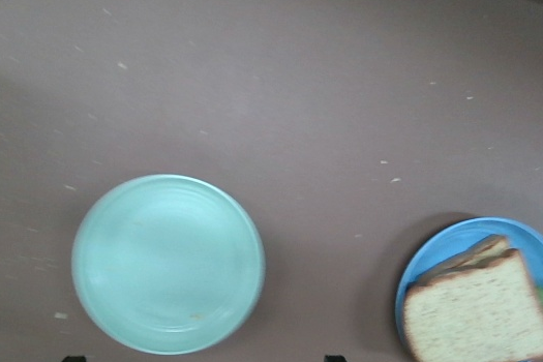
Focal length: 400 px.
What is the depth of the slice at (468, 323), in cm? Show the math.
Actual size: about 13.8 cm
Opposite edges: (410, 345), (538, 299)
Size in pixels = sqrt((538 - 410)^2 + (345 - 299)^2) = 136 px
Depth = focal length * actual size / size in pixels = 400 * 13.8 / 136 = 40.6 cm
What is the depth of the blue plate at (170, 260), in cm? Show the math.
Actual size: about 20.5 cm
Opposite edges: (72, 264), (264, 264)
Size in pixels = 264 - 72 = 192 px
Depth = focal length * actual size / size in pixels = 400 * 20.5 / 192 = 42.7 cm
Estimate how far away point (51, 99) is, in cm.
42.0
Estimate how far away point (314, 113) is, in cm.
43.9
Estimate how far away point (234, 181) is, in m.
0.45
